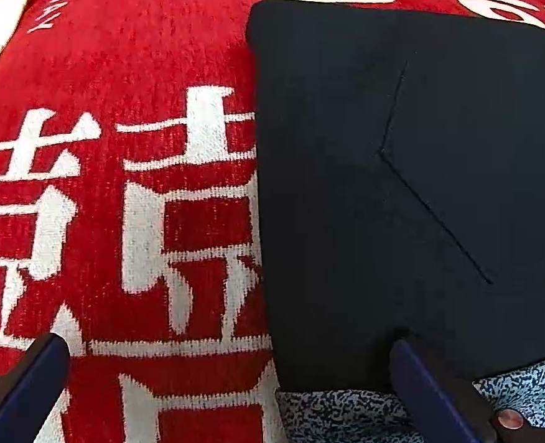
the point at (64, 50) depth - 24.4 centimeters.
the point at (254, 226) depth (from camera) - 16.9 centimeters.
depth of the point at (23, 437) - 7.3 centimeters.
